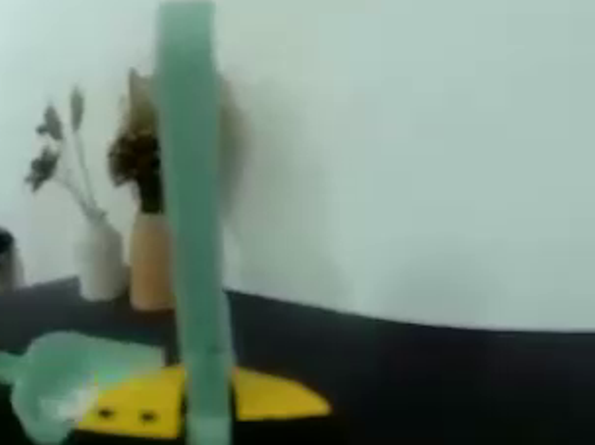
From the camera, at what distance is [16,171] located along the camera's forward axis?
1026 mm

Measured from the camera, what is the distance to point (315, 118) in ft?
1.757

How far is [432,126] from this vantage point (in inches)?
18.10

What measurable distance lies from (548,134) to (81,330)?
60.3 centimetres

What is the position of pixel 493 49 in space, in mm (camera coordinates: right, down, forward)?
(234, -183, 404)

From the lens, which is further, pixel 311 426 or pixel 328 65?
pixel 328 65

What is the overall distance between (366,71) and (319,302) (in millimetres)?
316

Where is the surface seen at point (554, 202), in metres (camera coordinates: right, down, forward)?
(0.294, -0.012, 0.401)

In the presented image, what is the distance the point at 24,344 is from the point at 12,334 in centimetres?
3.9

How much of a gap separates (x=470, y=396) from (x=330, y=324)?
22.2cm

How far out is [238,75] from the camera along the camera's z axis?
0.584 metres

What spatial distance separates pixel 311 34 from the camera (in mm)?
513

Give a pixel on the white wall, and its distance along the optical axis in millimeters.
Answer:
(507, 14), 385 millimeters

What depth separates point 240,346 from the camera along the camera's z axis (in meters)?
0.451

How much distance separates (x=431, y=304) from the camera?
1.623 ft

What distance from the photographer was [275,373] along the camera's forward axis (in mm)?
392

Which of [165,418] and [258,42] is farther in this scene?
[258,42]

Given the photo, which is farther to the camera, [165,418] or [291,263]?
[291,263]
